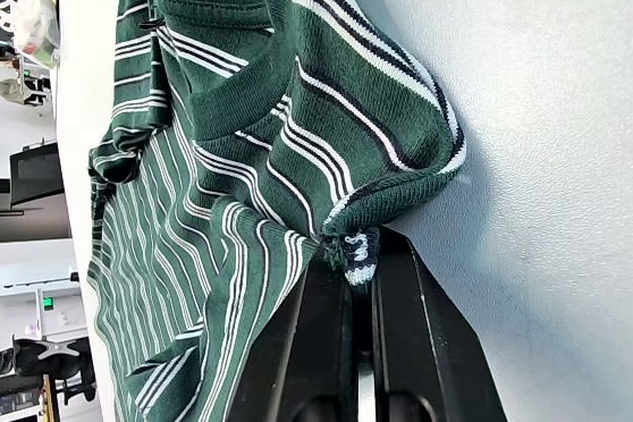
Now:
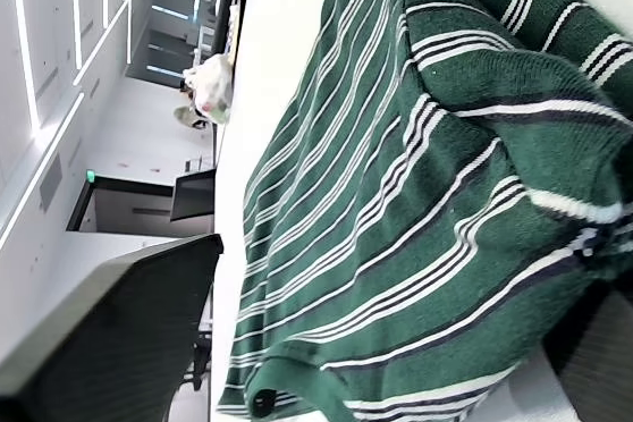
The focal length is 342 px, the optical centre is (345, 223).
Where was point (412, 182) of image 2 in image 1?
moved
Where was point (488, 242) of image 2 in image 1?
moved
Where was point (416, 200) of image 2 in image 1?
moved
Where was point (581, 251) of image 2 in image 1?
moved
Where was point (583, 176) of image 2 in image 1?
moved
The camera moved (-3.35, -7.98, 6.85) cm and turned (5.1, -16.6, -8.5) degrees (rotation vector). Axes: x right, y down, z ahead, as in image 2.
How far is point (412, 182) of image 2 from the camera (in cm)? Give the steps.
Same point in image 1: it moved, so can't triangulate
Depth by eye ≈ 11.5 cm
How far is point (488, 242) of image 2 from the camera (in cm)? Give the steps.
Same point in image 1: it moved, so can't triangulate
Depth by eye ≈ 8.6 cm
